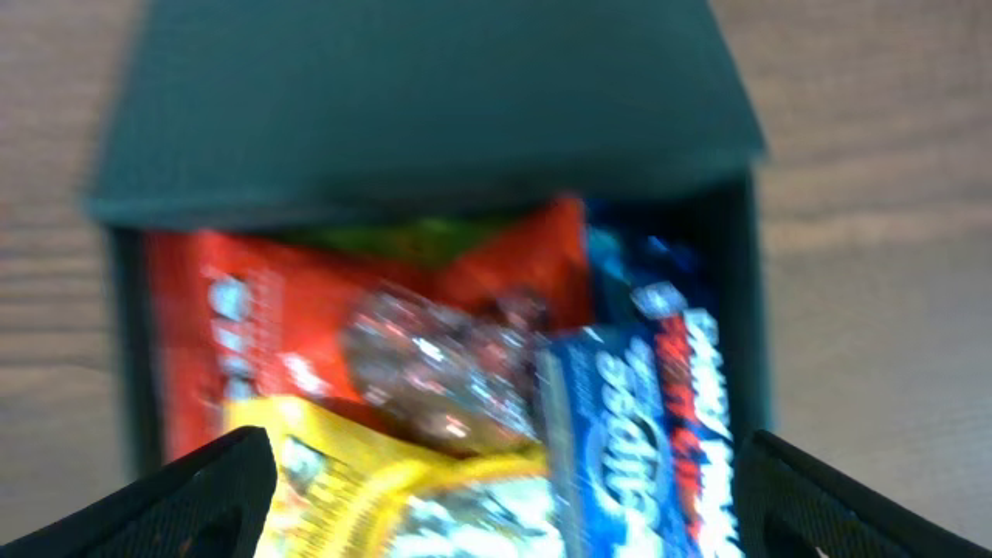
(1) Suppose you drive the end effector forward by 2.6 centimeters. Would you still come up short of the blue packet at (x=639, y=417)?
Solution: yes
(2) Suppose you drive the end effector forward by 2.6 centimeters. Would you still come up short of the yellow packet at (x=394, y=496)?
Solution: yes
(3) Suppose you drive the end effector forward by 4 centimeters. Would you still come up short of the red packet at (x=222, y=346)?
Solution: yes
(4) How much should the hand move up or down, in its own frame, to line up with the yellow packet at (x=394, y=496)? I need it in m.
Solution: 0.063 meters down
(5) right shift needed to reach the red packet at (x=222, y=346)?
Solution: no
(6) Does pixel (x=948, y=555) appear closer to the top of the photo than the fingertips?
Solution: no
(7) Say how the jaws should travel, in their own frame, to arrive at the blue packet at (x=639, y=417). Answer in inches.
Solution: 1.8 inches to the right, 1.4 inches down, 2.1 inches forward
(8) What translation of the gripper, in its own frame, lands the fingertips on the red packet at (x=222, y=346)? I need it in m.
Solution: 0.092 meters to the left, 0.022 meters down, 0.070 meters forward
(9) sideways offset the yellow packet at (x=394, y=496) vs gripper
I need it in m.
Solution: 0.034 meters to the left
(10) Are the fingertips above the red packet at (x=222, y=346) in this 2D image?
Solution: no
